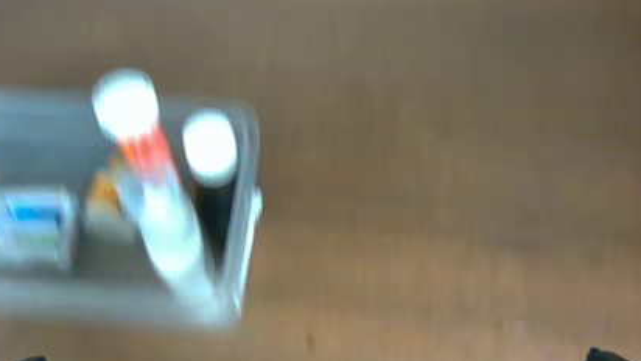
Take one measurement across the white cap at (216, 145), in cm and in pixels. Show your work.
Actual span ≈ 3.0 cm
Opposite edges: (185, 154), (235, 141)
Span in the image = sqrt((235 - 185)^2 + (154 - 141)^2) = 52 px
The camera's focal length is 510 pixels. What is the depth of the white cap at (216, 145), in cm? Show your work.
Distance = focal length * actual span / span in the image = 510 * 3.0 / 52 = 29.4 cm
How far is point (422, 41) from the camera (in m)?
0.48
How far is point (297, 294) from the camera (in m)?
0.37
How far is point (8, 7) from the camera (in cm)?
52.5
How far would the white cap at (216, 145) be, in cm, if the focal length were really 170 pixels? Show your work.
Distance = focal length * actual span / span in the image = 170 * 3.0 / 52 = 9.8 cm
